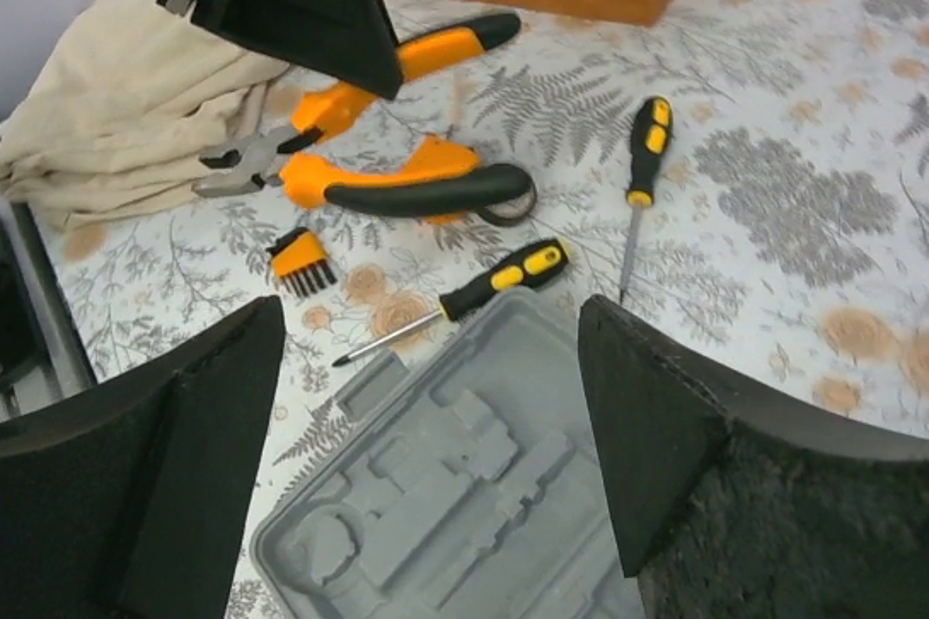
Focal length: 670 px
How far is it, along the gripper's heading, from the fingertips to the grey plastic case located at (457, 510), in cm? Around 2.1 centimeters to go.
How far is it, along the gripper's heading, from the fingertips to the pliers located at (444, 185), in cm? Around 8.5 centimeters to go.
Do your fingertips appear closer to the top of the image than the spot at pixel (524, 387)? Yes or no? Yes.
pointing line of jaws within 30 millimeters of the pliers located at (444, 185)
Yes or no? no
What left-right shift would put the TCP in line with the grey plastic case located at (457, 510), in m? 0.013 meters to the right to line up with the grey plastic case located at (457, 510).
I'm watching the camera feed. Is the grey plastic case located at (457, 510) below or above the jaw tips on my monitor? The grey plastic case located at (457, 510) appears below the jaw tips in the camera image.
